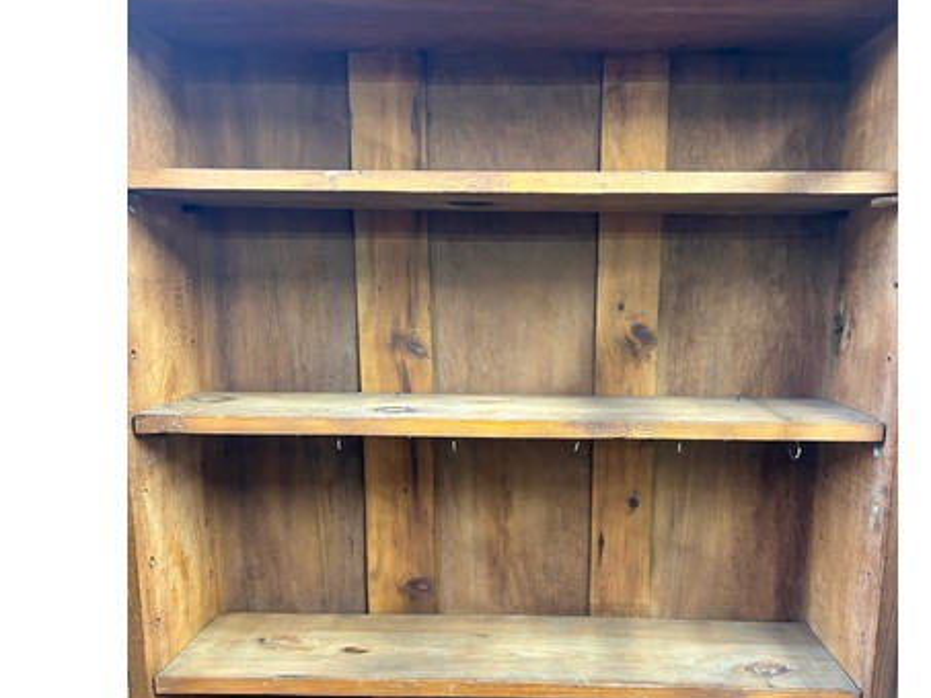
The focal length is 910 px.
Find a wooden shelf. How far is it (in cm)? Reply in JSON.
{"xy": [523, 187], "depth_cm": 112.5}
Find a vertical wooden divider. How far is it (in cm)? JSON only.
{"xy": [631, 380], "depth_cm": 137.1}
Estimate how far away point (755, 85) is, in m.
1.317
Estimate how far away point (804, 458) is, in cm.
138.8
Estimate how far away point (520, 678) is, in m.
1.242
